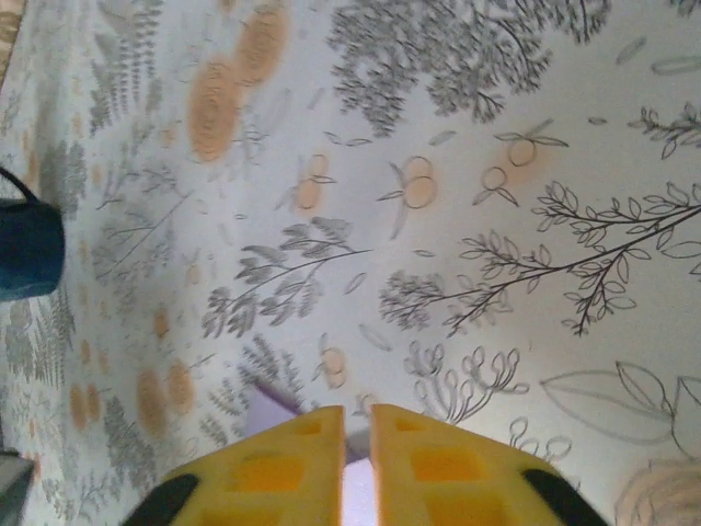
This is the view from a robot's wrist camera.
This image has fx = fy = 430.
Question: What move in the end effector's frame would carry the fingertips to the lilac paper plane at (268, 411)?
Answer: 3.6cm left, 5.8cm down, 6.4cm forward

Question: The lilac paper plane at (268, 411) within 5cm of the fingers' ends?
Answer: No

